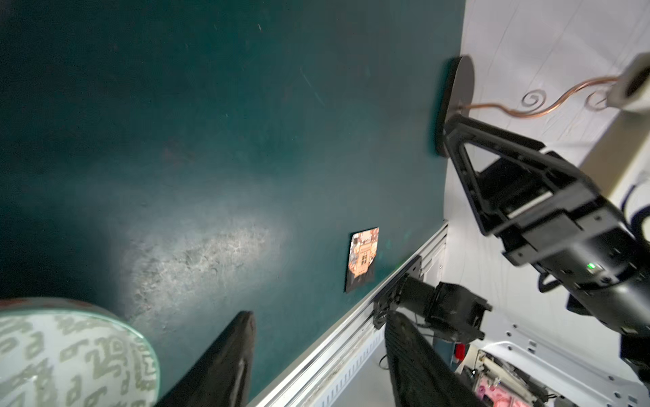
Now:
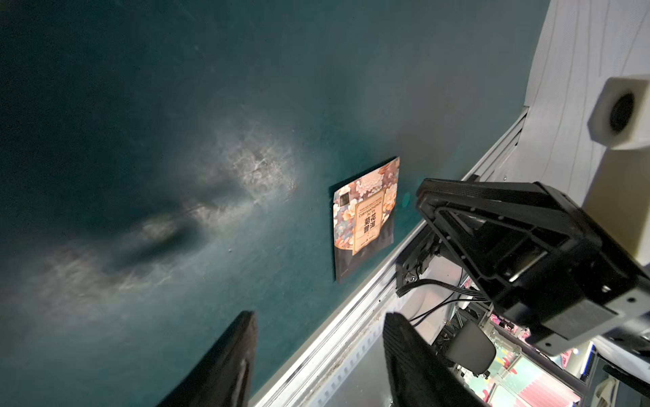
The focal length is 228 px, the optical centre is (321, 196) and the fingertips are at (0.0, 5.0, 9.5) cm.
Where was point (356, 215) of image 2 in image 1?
[359, 251]
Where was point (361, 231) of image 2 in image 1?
[360, 263]
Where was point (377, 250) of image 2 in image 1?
[366, 281]
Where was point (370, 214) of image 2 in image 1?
[364, 254]
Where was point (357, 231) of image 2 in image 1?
[358, 262]
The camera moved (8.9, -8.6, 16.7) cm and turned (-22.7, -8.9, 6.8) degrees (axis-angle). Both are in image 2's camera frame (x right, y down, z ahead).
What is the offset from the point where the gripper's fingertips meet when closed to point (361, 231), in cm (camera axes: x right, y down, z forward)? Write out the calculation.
Match in image 1: (360, 263)
Lens distortion: small, but non-square pixels can throw off triangulation
Depth by eye ≈ 19.6 cm
Right of the camera ≈ 3.5 cm
Down from the camera ≈ 2.8 cm
Offset = (right, down, depth) - fingertips = (3.5, 2.8, 19.6) - (0.0, 5.0, 9.5) = (3.5, -2.2, 10.1) cm
Is that point where the fingertips would close? no
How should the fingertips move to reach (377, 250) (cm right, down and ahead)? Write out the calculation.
Match in image 1: (366, 281)
Lens distortion: small, but non-square pixels can throw off triangulation
Depth by eye ≈ 23.3 cm
Right of the camera ≈ 5.8 cm
Down from the camera ≈ 5.1 cm
Offset = (right, down, depth) - fingertips = (5.8, 5.1, 23.3) - (0.0, 5.0, 9.5) = (5.8, 0.1, 13.8) cm
Is that point where the fingertips would close? no
